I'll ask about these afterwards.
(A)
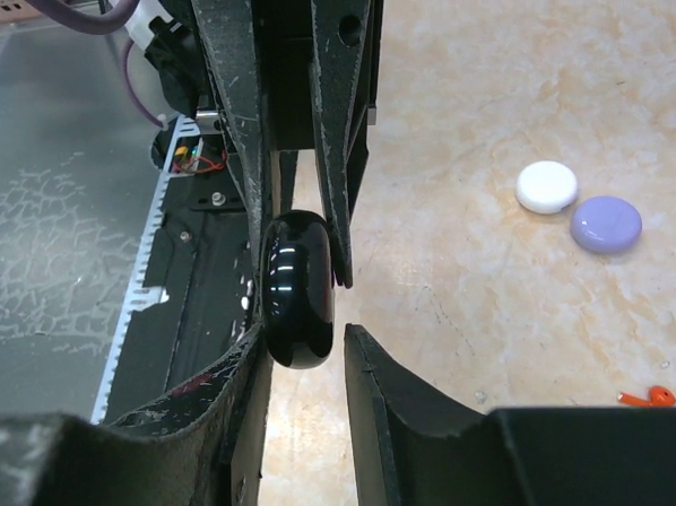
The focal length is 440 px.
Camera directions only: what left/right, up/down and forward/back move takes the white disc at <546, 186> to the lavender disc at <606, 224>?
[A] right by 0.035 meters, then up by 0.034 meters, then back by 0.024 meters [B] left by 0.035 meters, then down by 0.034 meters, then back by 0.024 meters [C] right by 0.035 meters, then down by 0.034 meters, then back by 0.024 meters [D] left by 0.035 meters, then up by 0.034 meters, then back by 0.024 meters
C
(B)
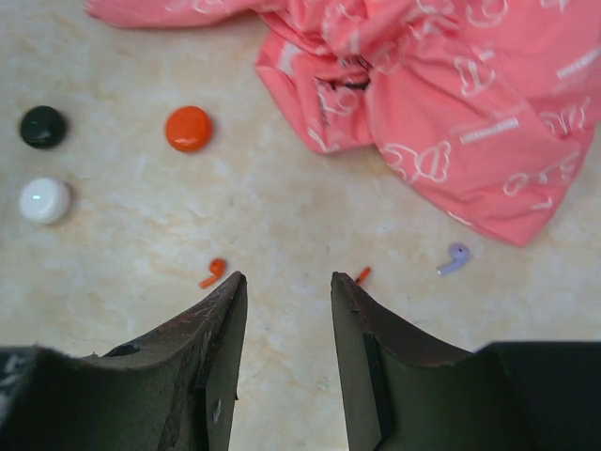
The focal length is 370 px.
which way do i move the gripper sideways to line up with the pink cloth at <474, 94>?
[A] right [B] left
A
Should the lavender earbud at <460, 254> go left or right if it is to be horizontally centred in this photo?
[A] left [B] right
A
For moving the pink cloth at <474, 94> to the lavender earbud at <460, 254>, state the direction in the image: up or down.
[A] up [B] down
B
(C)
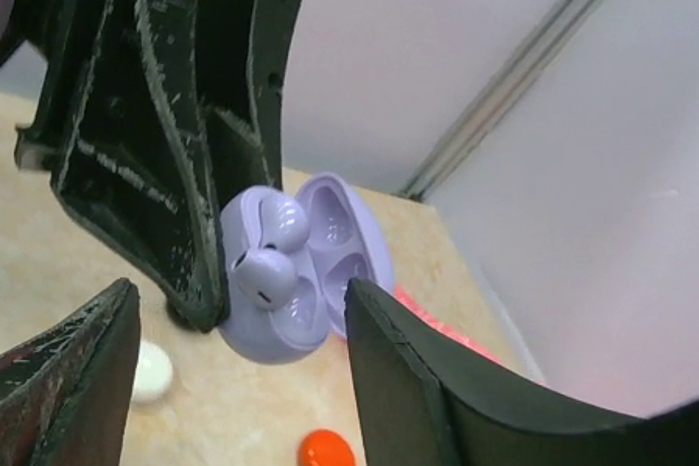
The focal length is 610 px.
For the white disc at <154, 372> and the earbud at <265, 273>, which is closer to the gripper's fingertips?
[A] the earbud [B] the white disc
A
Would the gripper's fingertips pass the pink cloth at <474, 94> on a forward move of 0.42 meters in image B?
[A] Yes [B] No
A
